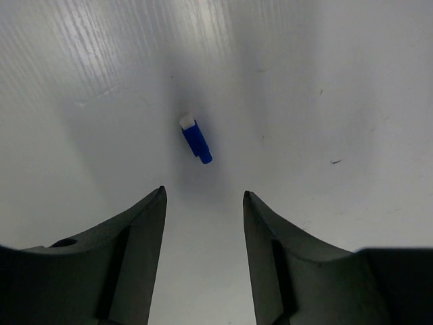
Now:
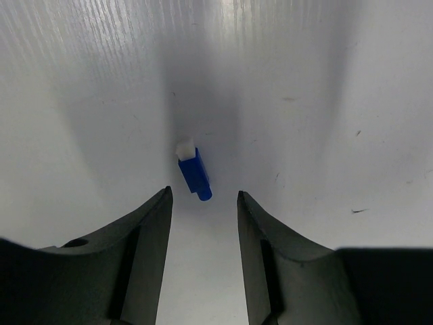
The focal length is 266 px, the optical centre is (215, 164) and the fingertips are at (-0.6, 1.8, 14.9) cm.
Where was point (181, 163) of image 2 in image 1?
[184, 131]
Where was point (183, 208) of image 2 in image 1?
[186, 175]
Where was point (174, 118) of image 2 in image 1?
[175, 96]
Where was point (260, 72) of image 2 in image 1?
[235, 52]
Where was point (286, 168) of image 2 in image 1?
[269, 130]
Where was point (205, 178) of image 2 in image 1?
[204, 144]
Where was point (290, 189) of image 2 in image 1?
[276, 149]
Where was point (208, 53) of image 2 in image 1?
[193, 42]
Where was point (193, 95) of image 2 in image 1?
[187, 76]
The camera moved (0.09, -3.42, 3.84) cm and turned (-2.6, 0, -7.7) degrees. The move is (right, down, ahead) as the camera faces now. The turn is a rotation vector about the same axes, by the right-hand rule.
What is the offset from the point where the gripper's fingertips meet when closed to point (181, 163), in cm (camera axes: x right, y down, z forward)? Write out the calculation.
In image 1: (184, 131)
Lens distortion: small
With the camera's turn undone = (184, 131) rotated by (2.6, 0, 7.7) degrees = (189, 115)
Parallax in y = 115 - 163 = -48 px
Pixels from centre = 115 - 164 = -49 px
Depth = (focal length · move down - pixels from centre · move ahead) / parallax = (266 · (-3.42) - (-49) · 3.84) / (-48) = (-909.72 - (-188.16)) / (-48) = -721.56 / (-48) = 15.0 cm
Right of the camera = (x - centre x) · depth / focal length = (181 - 215) · 15.0 / 266 = -1.9 cm
Down from the camera = (y - centre y) · depth / focal length = (163 - 164) · 15.0 / 266 = -0.1 cm
From the fingertips = (right, down, depth) - fingertips = (-1.9, -0.1, 15.0) - (-0.6, 1.8, 14.9) = (-1.3, -1.9, 0.1) cm
Between the fingers? maybe
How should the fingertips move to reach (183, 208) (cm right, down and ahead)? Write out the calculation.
In image 1: (186, 175)
Lens distortion: small
With the camera's turn undone = (186, 175) rotated by (2.6, 0, 7.7) degrees = (186, 159)
Parallax in y = 159 - 208 = -49 px
Pixels from centre = 159 - 164 = -5 px
Depth = (focal length · move down - pixels from centre · move ahead) / parallax = (266 · (-3.42) - (-5) · 3.84) / (-49) = (-909.72 - (-19.2)) / (-49) = -890.52 / (-49) = 18.2 cm
Right of the camera = (x - centre x) · depth / focal length = (183 - 215) · 18.2 / 266 = -2.2 cm
Down from the camera = (y - centre y) · depth / focal length = (208 - 164) · 18.2 / 266 = 3.0 cm
From the fingertips = (right, down, depth) - fingertips = (-2.2, 3.0, 18.2) - (-0.6, 1.8, 14.9) = (-1.6, 1.2, 3.3) cm
Between the fingers? no
